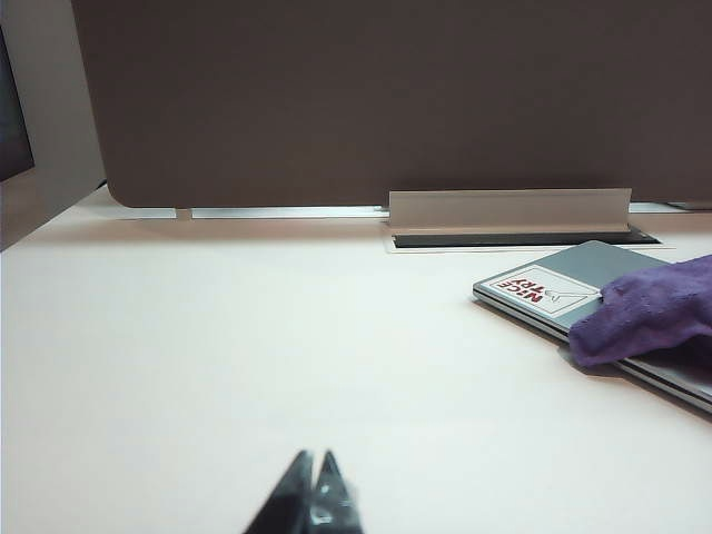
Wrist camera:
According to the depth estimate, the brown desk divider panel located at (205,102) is 713 millimetres from the camera.
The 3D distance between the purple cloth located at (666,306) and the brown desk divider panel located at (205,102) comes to 618 millimetres.
